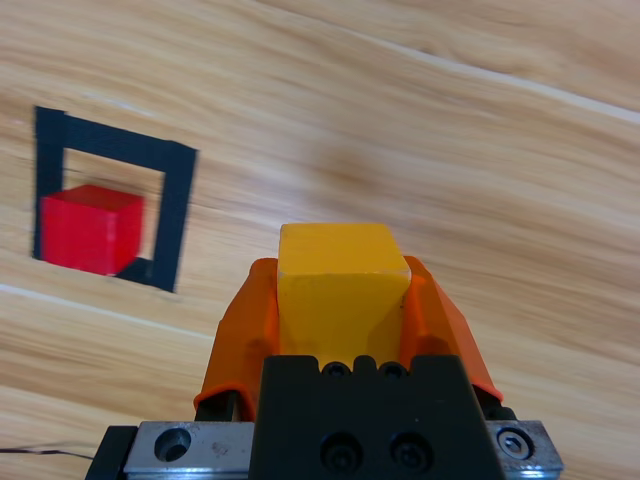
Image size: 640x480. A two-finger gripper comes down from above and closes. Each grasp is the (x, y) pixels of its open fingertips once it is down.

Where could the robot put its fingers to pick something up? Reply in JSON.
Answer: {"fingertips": [[77, 166], [135, 275]]}

